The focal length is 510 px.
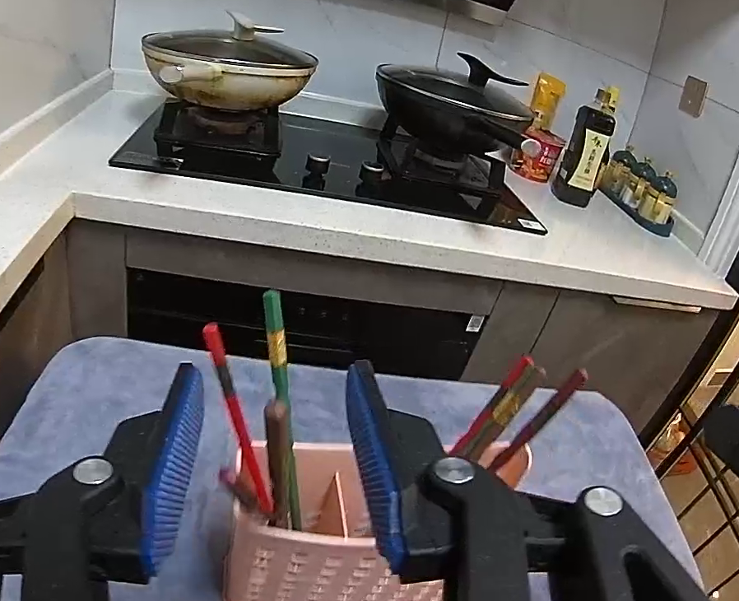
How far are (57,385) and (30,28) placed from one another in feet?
1.867

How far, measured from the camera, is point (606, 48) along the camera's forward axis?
116.2 cm

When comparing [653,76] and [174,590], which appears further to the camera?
[653,76]

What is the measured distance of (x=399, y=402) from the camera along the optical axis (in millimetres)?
533

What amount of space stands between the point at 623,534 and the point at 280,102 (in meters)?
0.850

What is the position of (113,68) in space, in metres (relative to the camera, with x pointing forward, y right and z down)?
(1.009, -0.601, -0.554)

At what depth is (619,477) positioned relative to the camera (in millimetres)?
503

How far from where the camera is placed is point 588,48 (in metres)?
1.157

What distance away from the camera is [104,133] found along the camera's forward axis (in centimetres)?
79.0

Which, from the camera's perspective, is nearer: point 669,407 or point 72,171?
point 72,171

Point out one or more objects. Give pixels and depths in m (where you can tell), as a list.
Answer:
- blue-grey mat [107, 416]
- pink slotted utensil holder [329, 565]: 0.256 m

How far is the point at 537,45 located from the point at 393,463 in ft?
4.329

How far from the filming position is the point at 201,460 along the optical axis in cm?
41.1

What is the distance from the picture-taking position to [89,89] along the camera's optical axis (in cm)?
87.3

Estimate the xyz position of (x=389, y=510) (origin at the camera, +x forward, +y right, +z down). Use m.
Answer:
(0.081, 0.005, 0.036)

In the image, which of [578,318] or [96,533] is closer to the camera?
[96,533]

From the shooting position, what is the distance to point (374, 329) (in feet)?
2.707

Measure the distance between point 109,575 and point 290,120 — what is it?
109.3 cm
